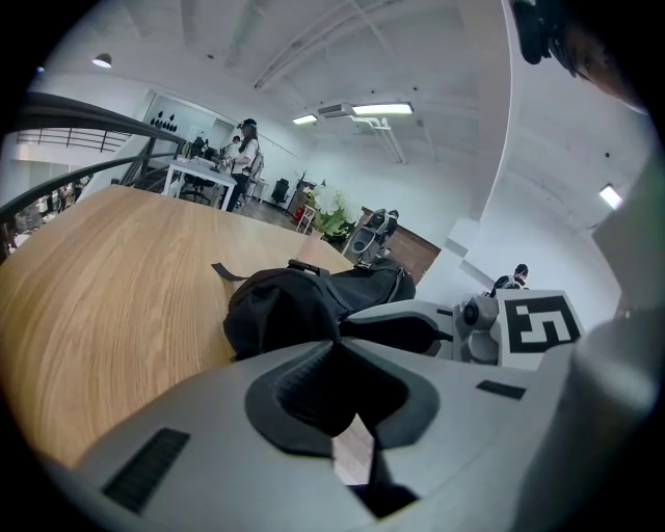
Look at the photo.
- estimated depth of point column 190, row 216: 40cm
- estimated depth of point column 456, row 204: 233cm
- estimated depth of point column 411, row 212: 288cm
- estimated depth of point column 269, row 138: 406cm
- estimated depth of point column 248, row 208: 375cm
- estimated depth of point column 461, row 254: 217cm
